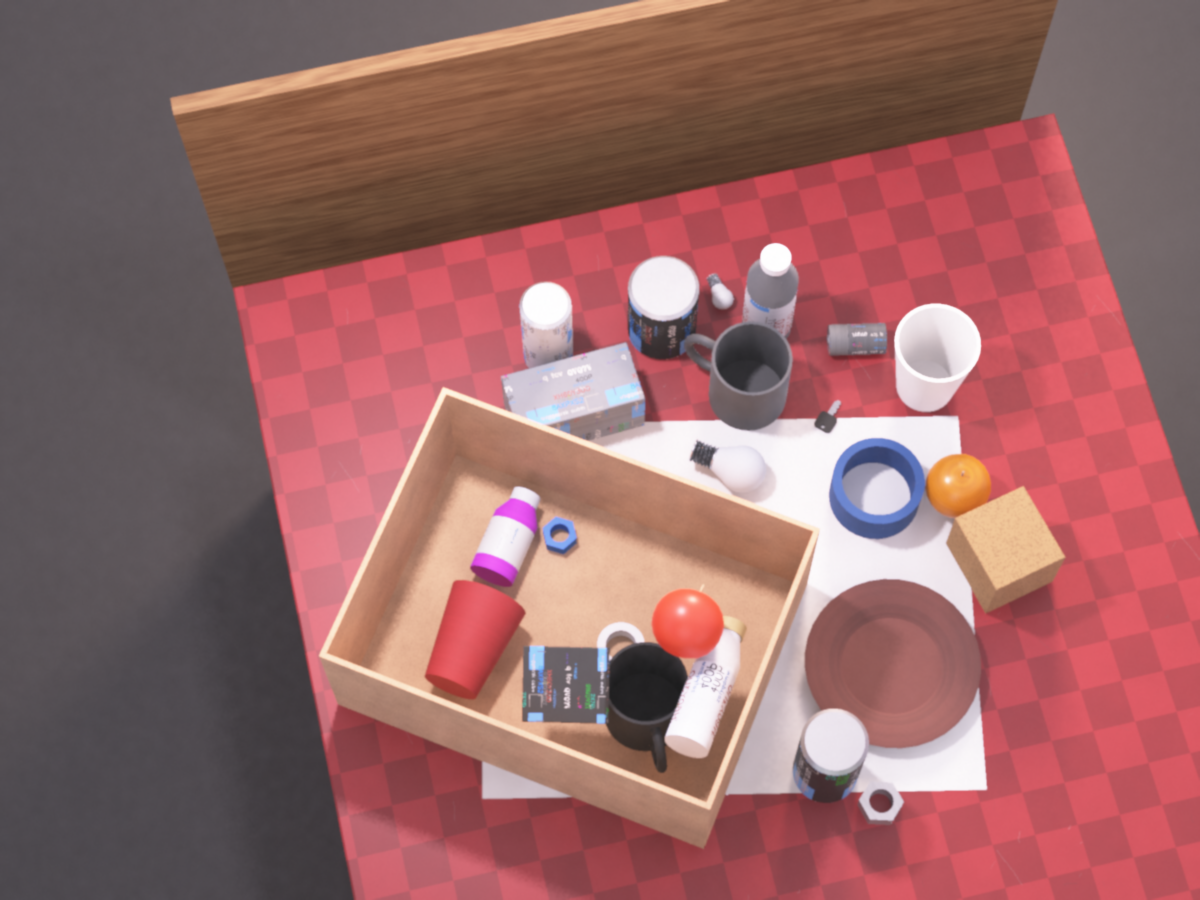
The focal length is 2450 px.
Prompt: How much distance separates the camera from the box at pixel x=565, y=684 in cm? Leave out the unit.
Response: 237

Prompt: When you look at this picture and think about how far things are from the camera, which would you say is nearer, the spot at pixel x=274, y=842 or the can at pixel x=662, y=306?
Response: can at pixel x=662, y=306

Prompt: Distance of the spot at pixel x=1133, y=317 relative to the bulb at pixel x=731, y=464 in cm? Leave out the unit.
Response: 118

Prompt: Tell me how far into the scene the bulb at pixel x=731, y=464 sits, measured from the camera. Answer in cm. Leave out the unit.
Response: 255

Prompt: How far is the spot at pixel x=1133, y=317 from me, looking through this camera in cm? Leave out the unit.
Response: 352

Prompt: how far is it the can at pixel x=662, y=306 to the box at pixel x=565, y=684
Answer in cm. Leave out the unit.
Response: 42

Prompt: i need the depth for the spot at pixel x=402, y=848
Answer in cm. Leave out the unit.
Response: 245

